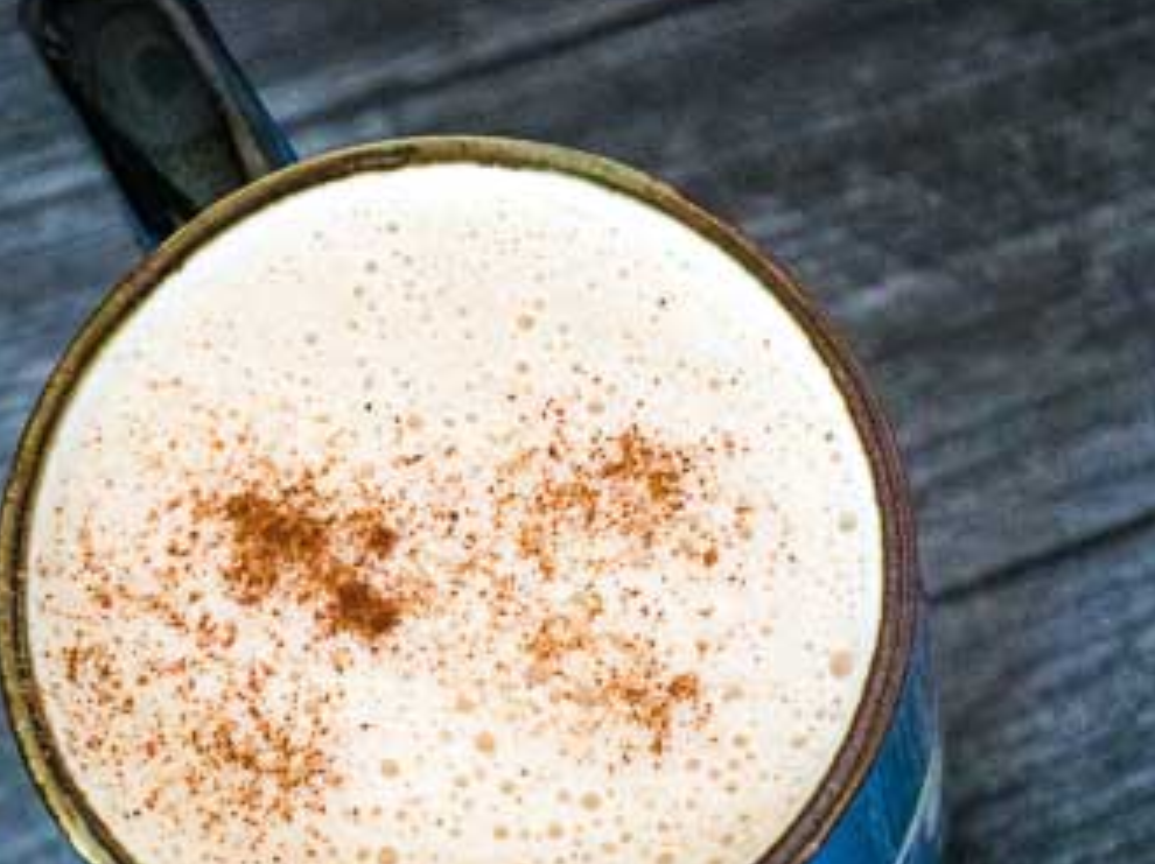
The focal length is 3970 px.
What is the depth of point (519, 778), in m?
0.377
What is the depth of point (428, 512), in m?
0.389
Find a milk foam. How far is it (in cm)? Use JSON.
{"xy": [449, 571], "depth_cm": 38.6}
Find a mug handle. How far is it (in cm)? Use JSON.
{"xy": [148, 78], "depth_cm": 39.3}
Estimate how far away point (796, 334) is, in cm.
38.4
